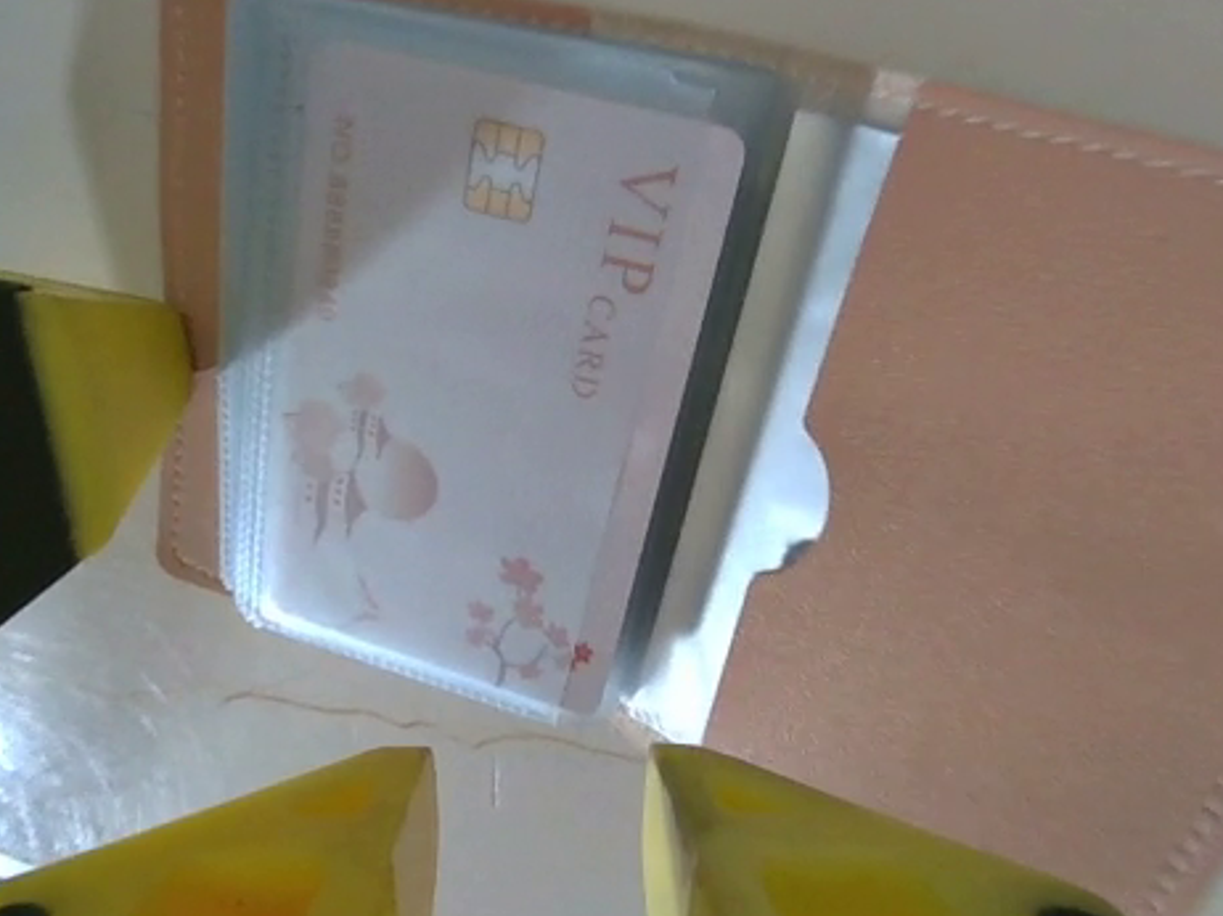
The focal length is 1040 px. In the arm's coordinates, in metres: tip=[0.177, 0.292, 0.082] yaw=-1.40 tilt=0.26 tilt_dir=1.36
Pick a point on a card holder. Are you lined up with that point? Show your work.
Card holder: at (1065, 480)
Going straight down, the gripper lands at: (638, 522)
Error right in the picture ~ 0.056 m
Error up in the picture ~ 0.008 m
Picture right, in the arm's axes = (cos(yaw), sin(yaw)) = (cos(-1.40), sin(-1.40)) = (0.170, -0.985)
Picture up, in the arm's axes = (-sin(yaw), cos(yaw)) = (0.985, 0.170)
Move = error right * picture right + error up * picture up = 0.056 * (0.170, -0.985) + 0.008 * (0.985, 0.170) = (0.017, -0.054) m
Goal = tip + move = (0.177, 0.292) + (0.017, -0.054) = (0.194, 0.238) m
Length of the move = sqrt(0.017**2 + (-0.054)**2) = 0.057 m
Lined up (within 0.02 m)? 0.057 >= 0.02, so no
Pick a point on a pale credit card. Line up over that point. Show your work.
Pale credit card: at (480, 374)
Going straight down, the gripper lands at: (638, 522)
Error right in the picture ~ -0.022 m
Error up in the picture ~ 0.020 m
Picture right, in the arm's axes = (cos(yaw), sin(yaw)) = (cos(-1.40), sin(-1.40)) = (0.170, -0.985)
Picture up, in the arm's axes = (-sin(yaw), cos(yaw)) = (0.985, 0.170)
Move = error right * picture right + error up * picture up = -0.022 * (0.170, -0.985) + 0.020 * (0.985, 0.170) = (0.016, 0.025) m
Goal = tip + move = (0.177, 0.292) + (0.016, 0.025) = (0.193, 0.317) m
Length of the move = sqrt(0.016**2 + 0.025**2) = 0.030 m
Lined up before moving (within 0.02 m)? 0.030 >= 0.02, so no
